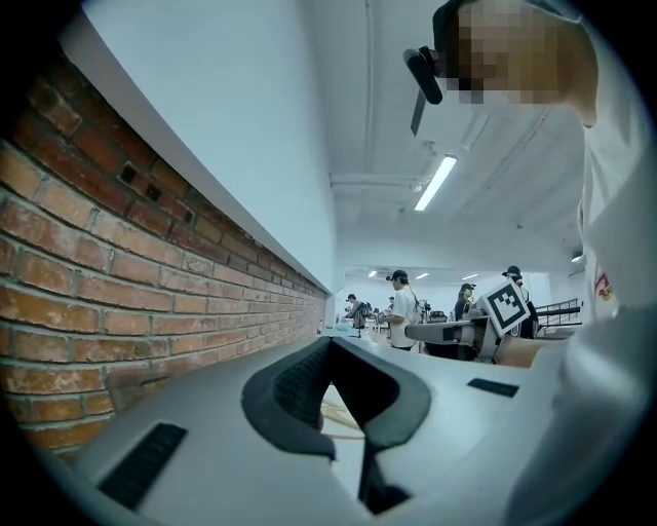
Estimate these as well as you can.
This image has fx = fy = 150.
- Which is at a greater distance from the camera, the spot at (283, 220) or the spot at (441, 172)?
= spot at (441, 172)
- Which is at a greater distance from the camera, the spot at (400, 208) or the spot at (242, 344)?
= spot at (400, 208)
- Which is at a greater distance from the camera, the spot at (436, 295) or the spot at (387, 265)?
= spot at (436, 295)
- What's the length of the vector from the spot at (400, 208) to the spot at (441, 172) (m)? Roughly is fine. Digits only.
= 1.2
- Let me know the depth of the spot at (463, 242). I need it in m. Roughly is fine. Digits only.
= 3.0
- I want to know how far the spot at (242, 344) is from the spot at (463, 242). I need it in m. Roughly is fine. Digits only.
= 4.4
